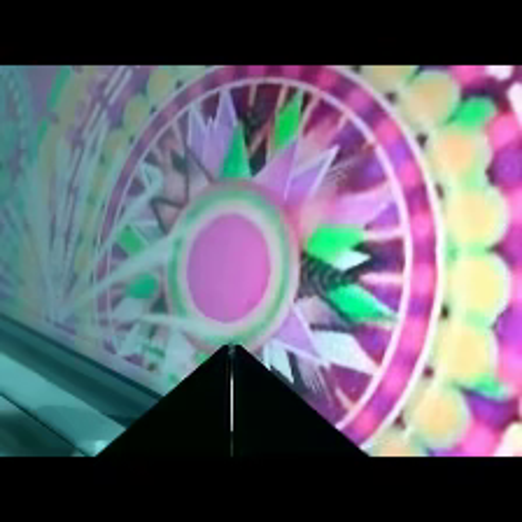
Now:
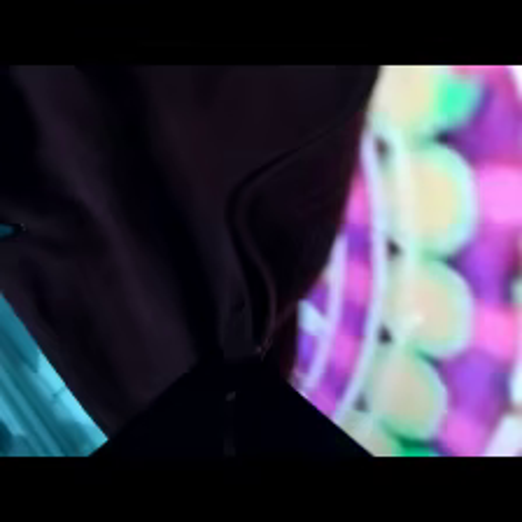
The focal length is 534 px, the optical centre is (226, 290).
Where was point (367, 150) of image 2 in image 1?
[420, 162]
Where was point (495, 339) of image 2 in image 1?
out of view
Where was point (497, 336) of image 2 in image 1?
out of view
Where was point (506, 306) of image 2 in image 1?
out of view
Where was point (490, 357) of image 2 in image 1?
out of view
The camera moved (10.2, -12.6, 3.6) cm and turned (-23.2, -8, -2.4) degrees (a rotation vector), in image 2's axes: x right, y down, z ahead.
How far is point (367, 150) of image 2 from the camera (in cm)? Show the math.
In image 1: (420, 162)
Lens distortion: small
With the camera's turn undone = (420, 162) rotated by (23.2, 8, 2.4) degrees = (578, -116)
Parallax in y = -116 − 150 = -266 px
Pixels from centre = -116 − 290 = -406 px
Depth = (focal length × move down − pixels from centre × move ahead) ÷ parallax = (534 × (-12.6) − (-406) × 3.6) ÷ (-266) = (-6728.4 − (-1461.6)) ÷ (-266) = -5266.8 ÷ (-266) = 19.8 cm
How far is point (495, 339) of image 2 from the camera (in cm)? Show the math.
In image 1: out of view, so can't triangulate
Estimated depth ≈ 18.1 cm
